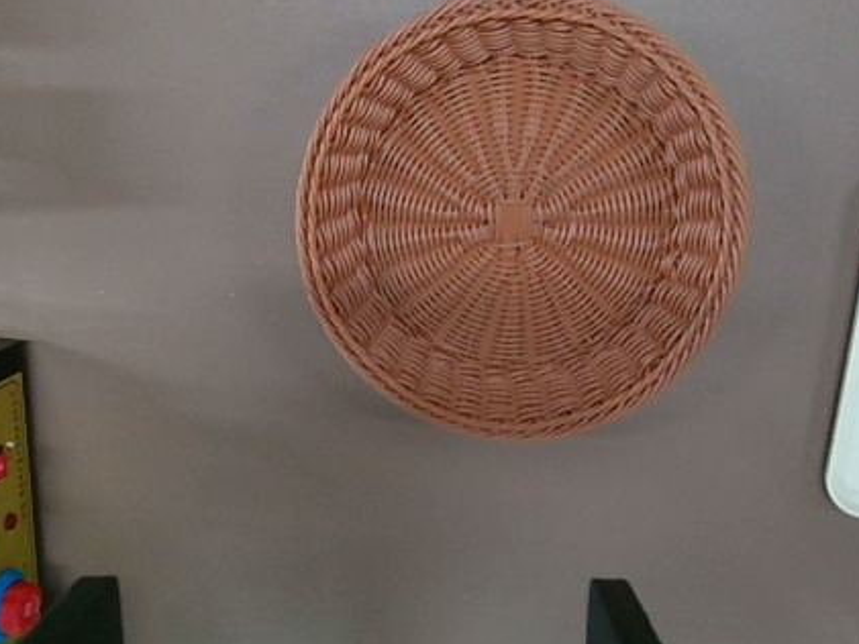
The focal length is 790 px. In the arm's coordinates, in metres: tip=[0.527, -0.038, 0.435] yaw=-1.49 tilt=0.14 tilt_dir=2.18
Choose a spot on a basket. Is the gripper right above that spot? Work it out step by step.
Basket: at (525, 192)
Going straight down, the gripper lands at: (467, 273)
Error right in the image ≈ 0.041 m
Error up in the image ≈ 0.057 m
Image right, in the arm's axes = (cos(yaw), sin(yaw)) = (cos(-1.49), sin(-1.49)) = (0.081, -0.997)
Image up, in the arm's axes = (-sin(yaw), cos(yaw)) = (0.997, 0.081)
Move = error right × image right + error up × image up = 0.041 × (0.081, -0.997) + 0.057 × (0.997, 0.081) = (0.060, -0.036) m
Target = tip + move = (0.527, -0.038) + (0.060, -0.036) = (0.587, -0.074) m
Distance to move = √(0.060² + (-0.036)²) = 0.070 m
Lined up (within 0.02 m)? 0.070 ≥ 0.02, so no
